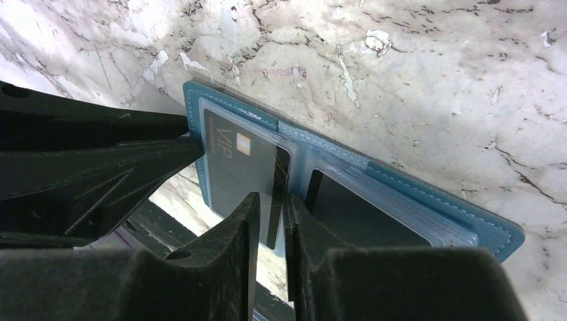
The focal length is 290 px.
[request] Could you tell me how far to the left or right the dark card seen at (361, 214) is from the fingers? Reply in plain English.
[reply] The off-center distance of the dark card seen at (361, 214) from the gripper centerline is 39 mm right.
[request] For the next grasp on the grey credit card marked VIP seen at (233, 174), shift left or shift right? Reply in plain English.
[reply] Relative to the gripper, the grey credit card marked VIP seen at (233, 174) is on the left.
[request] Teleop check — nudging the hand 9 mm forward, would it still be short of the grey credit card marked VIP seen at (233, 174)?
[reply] yep
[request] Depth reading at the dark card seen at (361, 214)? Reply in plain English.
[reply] The dark card seen at (361, 214) lies at roughly 125 mm from the camera.
